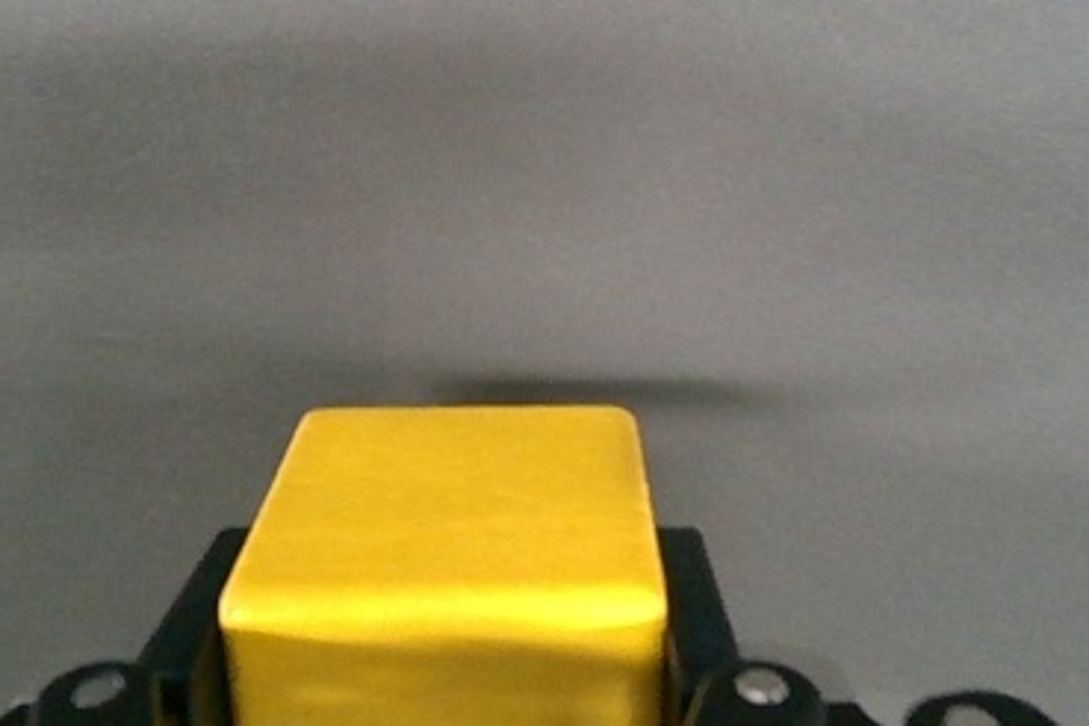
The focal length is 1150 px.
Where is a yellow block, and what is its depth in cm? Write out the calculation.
Position in the image: (447, 591)
Opposite edges: (228, 655), (659, 655)
Apparent size = 659 − 228 = 431 px
Real size ≈ 4.6 cm
Depth = focal length × real size / apparent size = 1150 × 4.6 / 431 = 12.3 cm
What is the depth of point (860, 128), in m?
0.185
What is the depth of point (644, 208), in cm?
18.9
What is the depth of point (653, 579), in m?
0.125
